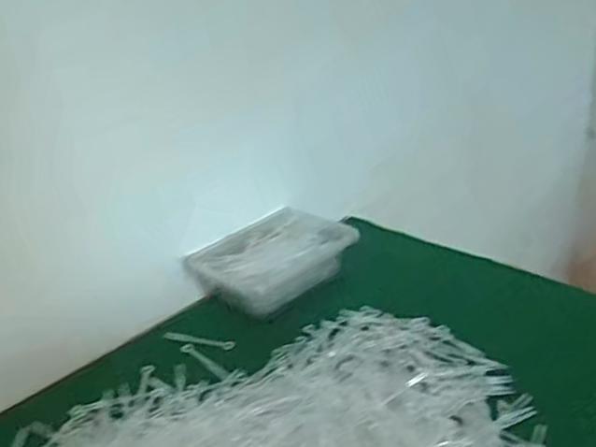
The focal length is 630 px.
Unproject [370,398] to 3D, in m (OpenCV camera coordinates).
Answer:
(0.062, 0.150, 0.537)

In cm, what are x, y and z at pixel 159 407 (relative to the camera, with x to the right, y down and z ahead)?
(-12.7, 16.8, 57.5)

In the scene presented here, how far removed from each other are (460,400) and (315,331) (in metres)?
0.18

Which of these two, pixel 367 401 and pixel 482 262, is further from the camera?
pixel 482 262

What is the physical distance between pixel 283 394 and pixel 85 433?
0.18m

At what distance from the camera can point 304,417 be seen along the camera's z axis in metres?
0.51

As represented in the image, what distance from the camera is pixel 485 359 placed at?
0.59 metres

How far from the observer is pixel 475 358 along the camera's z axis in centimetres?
60.0

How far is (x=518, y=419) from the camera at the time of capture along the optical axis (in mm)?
519

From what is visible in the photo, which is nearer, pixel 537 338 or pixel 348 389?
pixel 348 389

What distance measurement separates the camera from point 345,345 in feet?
2.06

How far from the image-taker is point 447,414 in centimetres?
52.4

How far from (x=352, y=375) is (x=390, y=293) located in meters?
0.35

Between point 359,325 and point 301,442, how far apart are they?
18.8 cm

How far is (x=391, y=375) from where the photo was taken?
22.72 inches

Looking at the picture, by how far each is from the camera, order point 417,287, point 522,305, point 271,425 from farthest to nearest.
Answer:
point 417,287
point 522,305
point 271,425

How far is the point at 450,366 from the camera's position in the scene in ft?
1.95

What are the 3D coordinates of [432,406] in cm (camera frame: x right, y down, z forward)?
(11.4, 15.4, 53.0)

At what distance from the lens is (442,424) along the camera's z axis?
509 millimetres

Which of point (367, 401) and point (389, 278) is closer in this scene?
point (367, 401)

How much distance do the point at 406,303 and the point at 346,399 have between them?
390 millimetres

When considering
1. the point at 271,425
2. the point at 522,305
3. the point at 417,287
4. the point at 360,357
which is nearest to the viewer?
the point at 271,425

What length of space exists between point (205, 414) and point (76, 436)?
4.88 inches
